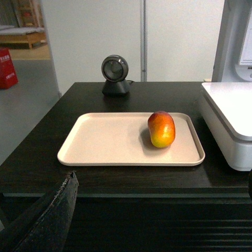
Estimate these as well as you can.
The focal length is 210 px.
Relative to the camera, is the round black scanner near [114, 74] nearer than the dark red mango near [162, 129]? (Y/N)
N

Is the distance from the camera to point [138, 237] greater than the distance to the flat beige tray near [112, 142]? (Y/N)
N

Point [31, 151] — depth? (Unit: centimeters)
48.2cm from the camera.

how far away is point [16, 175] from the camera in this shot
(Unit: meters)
The camera is 0.420m from point [16, 175].

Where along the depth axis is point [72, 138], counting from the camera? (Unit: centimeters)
Maybe 51.6cm.

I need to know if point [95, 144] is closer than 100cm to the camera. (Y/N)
Y

